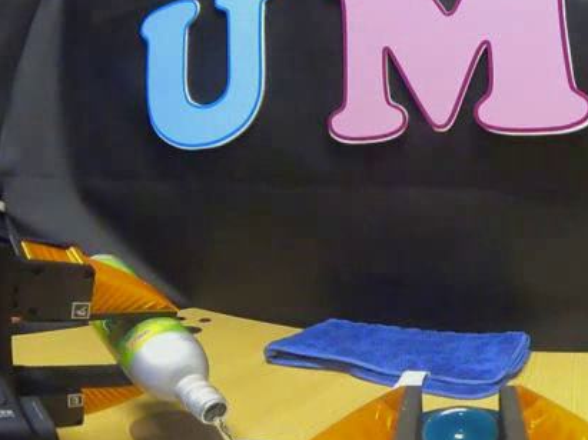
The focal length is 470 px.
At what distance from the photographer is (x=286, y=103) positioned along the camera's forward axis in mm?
643

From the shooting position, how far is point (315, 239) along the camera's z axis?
0.66m

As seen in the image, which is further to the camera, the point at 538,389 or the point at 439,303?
the point at 439,303

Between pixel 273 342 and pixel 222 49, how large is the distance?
1.657 ft

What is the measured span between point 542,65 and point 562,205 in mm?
190

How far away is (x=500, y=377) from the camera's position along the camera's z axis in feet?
1.42

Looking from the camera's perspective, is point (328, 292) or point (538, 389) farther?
point (328, 292)

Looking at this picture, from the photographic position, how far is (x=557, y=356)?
47.9cm

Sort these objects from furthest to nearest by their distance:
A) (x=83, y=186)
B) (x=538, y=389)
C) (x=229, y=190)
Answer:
(x=83, y=186), (x=229, y=190), (x=538, y=389)

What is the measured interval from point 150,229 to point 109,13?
538 mm

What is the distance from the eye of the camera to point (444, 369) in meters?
0.48

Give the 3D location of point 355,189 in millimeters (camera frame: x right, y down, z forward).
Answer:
(82, -46, 608)

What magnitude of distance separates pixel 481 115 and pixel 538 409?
45.4 centimetres

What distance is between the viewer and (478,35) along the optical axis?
0.47 metres

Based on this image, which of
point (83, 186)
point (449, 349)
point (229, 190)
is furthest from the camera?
point (83, 186)

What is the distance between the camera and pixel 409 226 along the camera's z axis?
576 mm

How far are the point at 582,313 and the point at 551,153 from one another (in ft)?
0.78

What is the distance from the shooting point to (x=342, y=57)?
1.903ft

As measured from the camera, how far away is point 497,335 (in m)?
0.55

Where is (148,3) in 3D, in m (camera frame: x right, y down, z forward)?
(-0.332, -0.462, 0.797)

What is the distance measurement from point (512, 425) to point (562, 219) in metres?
0.45

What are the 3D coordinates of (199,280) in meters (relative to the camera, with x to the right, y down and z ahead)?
(-0.177, 0.123, 0.820)

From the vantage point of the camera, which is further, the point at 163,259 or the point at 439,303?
the point at 163,259
